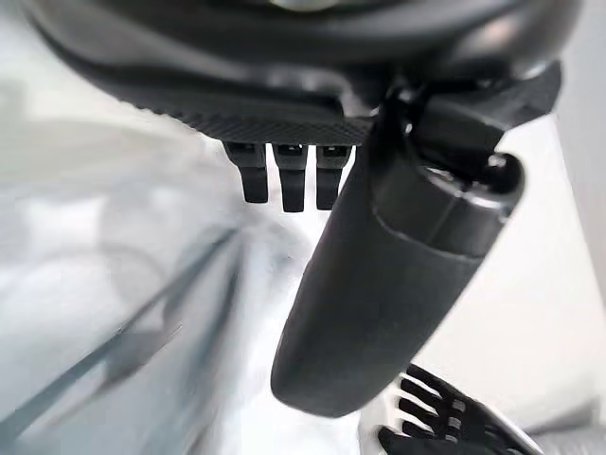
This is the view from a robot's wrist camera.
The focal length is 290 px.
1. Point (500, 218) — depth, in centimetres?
5.4cm
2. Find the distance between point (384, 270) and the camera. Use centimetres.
6.5cm
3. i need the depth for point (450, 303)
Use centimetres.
6.8cm
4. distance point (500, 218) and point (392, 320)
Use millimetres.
34mm
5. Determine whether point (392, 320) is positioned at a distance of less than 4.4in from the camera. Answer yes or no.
yes
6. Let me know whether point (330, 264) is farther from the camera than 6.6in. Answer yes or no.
no
